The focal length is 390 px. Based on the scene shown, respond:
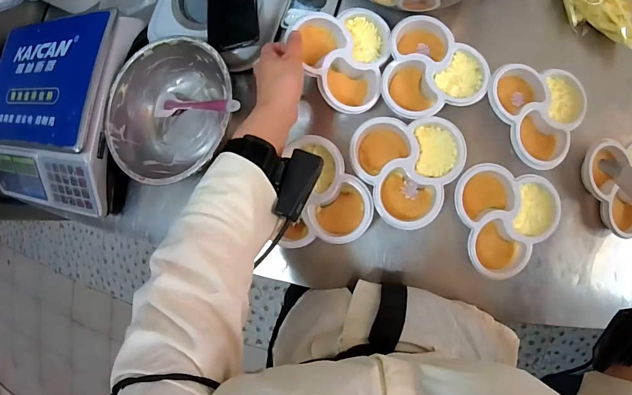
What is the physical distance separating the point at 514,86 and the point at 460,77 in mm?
86

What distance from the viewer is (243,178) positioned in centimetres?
34.2

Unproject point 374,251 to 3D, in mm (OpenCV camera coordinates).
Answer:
(77, 72, 510)

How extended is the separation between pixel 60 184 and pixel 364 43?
517mm

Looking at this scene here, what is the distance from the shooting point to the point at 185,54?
0.529m

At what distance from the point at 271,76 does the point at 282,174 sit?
0.112 metres

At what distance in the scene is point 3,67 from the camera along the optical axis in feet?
1.724

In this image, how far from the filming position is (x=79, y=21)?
49.2 centimetres

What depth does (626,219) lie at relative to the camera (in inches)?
16.50

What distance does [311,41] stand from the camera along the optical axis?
478 millimetres

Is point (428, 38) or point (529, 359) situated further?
point (529, 359)

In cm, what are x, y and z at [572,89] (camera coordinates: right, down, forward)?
(34.9, -14.3, 42.9)

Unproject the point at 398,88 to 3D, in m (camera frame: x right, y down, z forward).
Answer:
(0.108, -0.142, 0.489)

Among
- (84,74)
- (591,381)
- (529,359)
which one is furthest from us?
(529,359)

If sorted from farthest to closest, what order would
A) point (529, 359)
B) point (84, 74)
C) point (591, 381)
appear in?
1. point (529, 359)
2. point (84, 74)
3. point (591, 381)

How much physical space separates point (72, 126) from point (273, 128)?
32.0 centimetres

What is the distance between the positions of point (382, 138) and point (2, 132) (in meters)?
0.649

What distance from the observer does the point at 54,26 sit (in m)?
0.502

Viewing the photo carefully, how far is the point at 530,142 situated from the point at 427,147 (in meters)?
0.148

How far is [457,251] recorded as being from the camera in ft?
1.622

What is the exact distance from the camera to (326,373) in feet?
0.782

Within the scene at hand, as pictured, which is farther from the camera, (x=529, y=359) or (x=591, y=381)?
(x=529, y=359)
